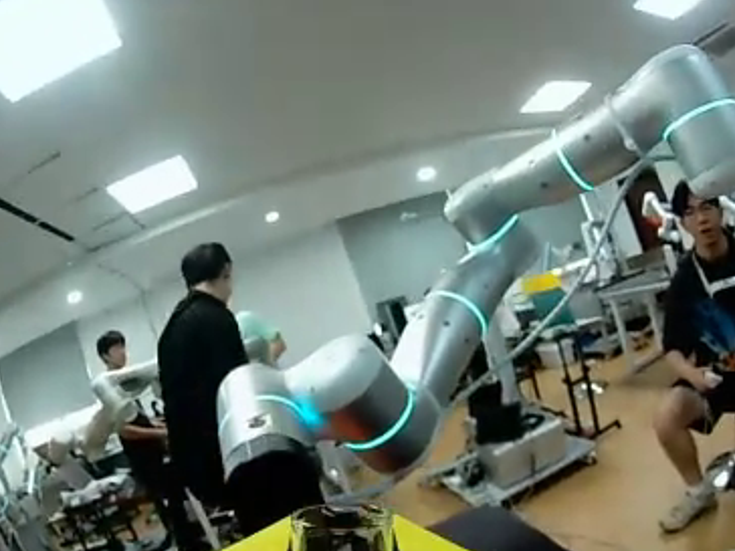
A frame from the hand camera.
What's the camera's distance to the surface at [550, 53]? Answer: 2.89 meters
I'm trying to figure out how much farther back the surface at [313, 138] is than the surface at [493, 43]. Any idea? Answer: 0.70 meters
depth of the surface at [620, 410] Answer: 2.51 meters
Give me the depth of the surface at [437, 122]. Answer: 3.78 meters
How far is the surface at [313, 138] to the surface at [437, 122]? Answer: 1.19 meters
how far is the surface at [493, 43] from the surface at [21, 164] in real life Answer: 3.05 meters
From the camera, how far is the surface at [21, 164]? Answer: 1.77 meters
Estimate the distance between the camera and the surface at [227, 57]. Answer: 1.97 meters
